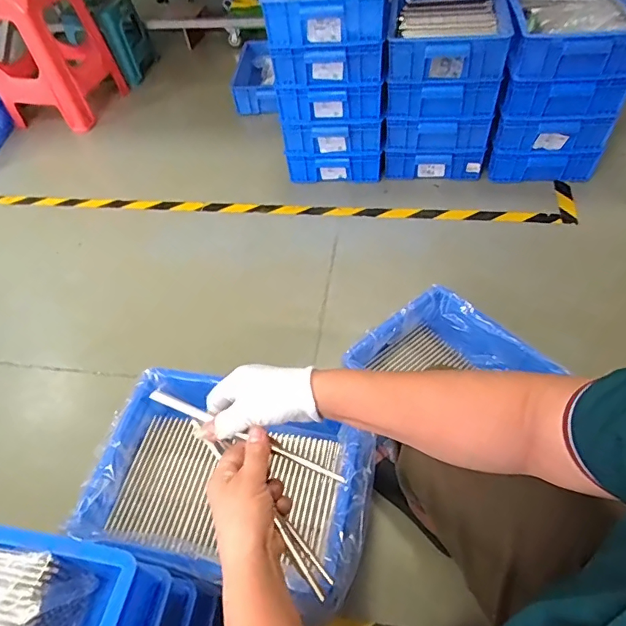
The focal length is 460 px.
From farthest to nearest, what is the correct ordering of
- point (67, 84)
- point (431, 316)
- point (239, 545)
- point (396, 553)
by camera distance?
point (67, 84), point (431, 316), point (396, 553), point (239, 545)

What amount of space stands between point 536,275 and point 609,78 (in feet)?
1.65

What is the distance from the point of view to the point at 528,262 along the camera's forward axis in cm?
129.9

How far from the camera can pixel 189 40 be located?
205.4cm

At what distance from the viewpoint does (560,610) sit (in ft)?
0.84

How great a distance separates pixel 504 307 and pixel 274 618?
3.814 ft

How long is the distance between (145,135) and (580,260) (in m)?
1.59

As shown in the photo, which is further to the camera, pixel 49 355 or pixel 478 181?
pixel 478 181

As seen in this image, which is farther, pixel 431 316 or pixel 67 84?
pixel 67 84

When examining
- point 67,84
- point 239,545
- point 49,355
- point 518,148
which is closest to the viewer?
point 239,545

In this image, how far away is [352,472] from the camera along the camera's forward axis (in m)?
0.71

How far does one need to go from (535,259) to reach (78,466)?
4.070ft

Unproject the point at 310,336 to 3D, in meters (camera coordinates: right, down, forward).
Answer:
(-0.005, 0.057, 1.117)

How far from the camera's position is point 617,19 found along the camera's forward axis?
115.3 centimetres

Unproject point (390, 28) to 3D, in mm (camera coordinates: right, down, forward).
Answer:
(191, -703, 1156)

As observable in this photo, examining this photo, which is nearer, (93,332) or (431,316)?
(431,316)

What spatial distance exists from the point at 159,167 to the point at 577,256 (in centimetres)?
151.7

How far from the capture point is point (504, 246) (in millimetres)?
1308

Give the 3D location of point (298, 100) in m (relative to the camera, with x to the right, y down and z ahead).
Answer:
(-0.039, -0.575, 1.270)

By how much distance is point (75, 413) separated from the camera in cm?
102.9

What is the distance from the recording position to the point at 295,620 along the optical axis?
35.4 centimetres

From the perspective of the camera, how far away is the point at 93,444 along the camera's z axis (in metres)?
0.98

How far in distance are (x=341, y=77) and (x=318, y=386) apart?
1034 millimetres
